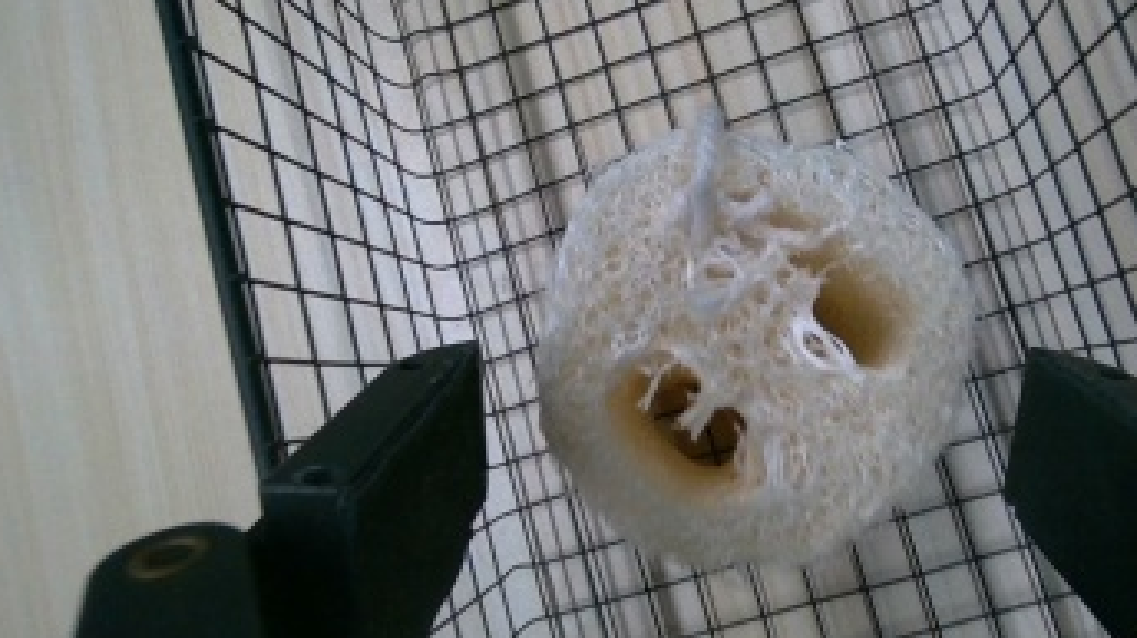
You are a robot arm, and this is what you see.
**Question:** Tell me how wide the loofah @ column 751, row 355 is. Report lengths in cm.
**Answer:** 5.8 cm.

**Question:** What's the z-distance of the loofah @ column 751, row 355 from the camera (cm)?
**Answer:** 9.8 cm.

